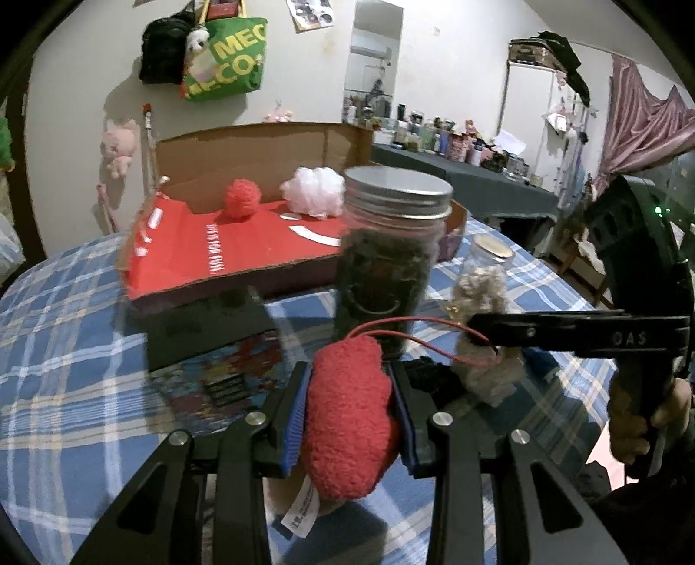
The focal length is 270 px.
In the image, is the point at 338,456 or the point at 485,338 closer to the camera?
the point at 338,456

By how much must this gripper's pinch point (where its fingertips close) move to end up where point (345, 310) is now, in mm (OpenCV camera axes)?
(-1, -29, 26)

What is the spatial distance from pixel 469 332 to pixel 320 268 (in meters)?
0.13

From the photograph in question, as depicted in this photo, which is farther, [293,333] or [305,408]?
[293,333]

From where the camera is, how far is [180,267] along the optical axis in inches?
9.31

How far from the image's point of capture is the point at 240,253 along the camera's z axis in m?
0.28

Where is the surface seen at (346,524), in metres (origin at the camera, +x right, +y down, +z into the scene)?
(-0.001, 0.113, 0.100)

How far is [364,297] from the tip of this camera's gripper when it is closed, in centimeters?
4.0

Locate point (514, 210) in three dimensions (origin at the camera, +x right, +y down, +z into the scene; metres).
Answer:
(0.835, -0.459, 1.092)

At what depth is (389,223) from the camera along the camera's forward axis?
0.11 meters

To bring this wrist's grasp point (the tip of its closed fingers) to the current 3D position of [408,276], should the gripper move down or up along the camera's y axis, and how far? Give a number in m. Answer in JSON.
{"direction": "up", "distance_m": 0.048}

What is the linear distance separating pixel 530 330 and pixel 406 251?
0.255 ft

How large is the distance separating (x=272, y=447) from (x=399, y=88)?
1632mm

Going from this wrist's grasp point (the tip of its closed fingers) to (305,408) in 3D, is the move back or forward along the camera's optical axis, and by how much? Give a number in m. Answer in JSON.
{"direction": "back", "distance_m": 0.033}

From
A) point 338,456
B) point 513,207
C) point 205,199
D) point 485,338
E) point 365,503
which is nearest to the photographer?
point 338,456

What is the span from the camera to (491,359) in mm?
137

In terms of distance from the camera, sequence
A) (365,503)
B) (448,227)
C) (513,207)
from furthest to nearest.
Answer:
(513,207)
(448,227)
(365,503)

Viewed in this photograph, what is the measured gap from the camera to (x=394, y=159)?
1004 mm

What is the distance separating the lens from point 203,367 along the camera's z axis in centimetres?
10.4

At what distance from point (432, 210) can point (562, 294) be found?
321 millimetres

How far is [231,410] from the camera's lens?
0.428 ft

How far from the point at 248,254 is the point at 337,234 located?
117 mm

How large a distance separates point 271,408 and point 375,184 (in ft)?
0.33

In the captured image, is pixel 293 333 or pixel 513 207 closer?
pixel 293 333

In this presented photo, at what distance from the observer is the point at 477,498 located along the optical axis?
1.73 inches

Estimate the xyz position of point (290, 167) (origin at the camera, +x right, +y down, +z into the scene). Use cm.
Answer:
(-9.6, -22.1, 39.5)

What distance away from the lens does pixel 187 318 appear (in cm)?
11.5
